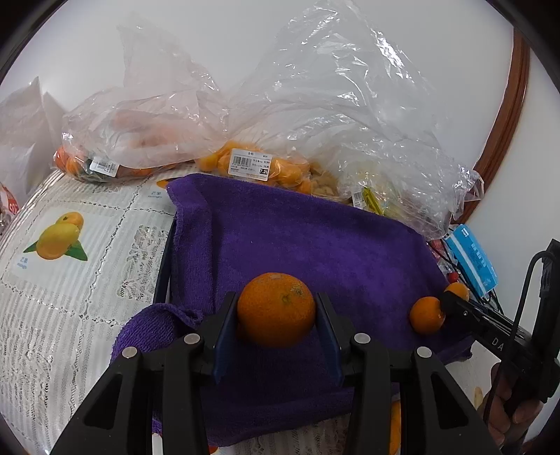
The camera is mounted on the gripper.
1. Who's farther from the camera here, the bags @ x=265, y=168 or the spot at x=168, y=181?
The bags @ x=265, y=168
2. Say the depth of the spot at x=204, y=295. [centimeters]
13.9 cm
3. Distance, the spot at x=267, y=265 to the spot at x=168, y=181 (centimeters)?
16.0 cm
